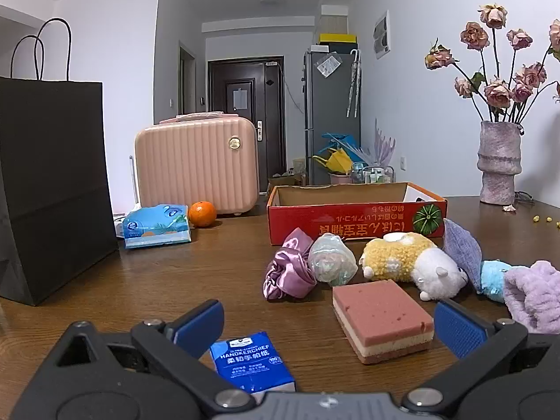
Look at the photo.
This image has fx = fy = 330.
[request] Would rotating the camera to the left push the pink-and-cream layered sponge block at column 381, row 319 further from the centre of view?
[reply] yes
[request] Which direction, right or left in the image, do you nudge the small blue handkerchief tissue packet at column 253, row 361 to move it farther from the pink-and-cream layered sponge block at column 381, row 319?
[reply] left
